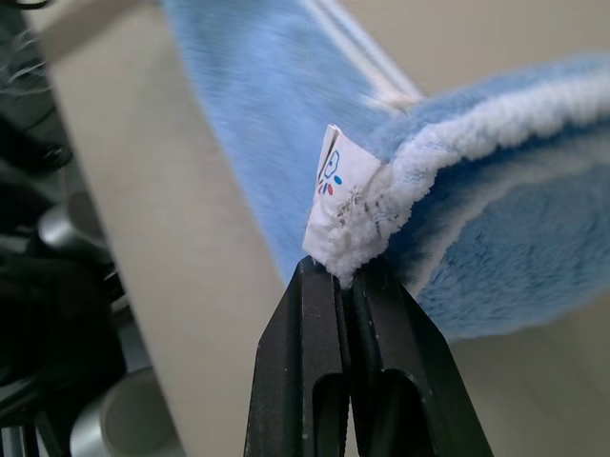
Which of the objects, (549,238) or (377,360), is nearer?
(377,360)

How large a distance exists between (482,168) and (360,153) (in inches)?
0.91

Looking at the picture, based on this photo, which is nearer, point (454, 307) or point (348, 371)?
point (348, 371)

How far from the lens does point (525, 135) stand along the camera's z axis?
0.202 ft

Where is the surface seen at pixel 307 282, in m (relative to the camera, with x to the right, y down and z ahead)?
(0.001, 0.010, 0.071)

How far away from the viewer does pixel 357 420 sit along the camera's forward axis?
67 mm

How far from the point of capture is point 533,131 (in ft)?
0.201

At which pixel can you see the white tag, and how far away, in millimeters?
(331, 172), 78 millimeters

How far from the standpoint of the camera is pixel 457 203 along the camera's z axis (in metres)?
0.075

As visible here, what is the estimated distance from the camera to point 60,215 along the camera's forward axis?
38.1 centimetres

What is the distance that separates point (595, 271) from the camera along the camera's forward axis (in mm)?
97

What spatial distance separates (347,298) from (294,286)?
0.035ft

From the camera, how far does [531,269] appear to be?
0.098 m

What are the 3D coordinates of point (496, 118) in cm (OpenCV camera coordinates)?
(3.2, -1.8, 6.2)

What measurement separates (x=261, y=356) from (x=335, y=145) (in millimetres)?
44

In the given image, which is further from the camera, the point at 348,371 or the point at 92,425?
the point at 92,425

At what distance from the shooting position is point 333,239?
0.240ft

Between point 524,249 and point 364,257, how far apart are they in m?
0.050
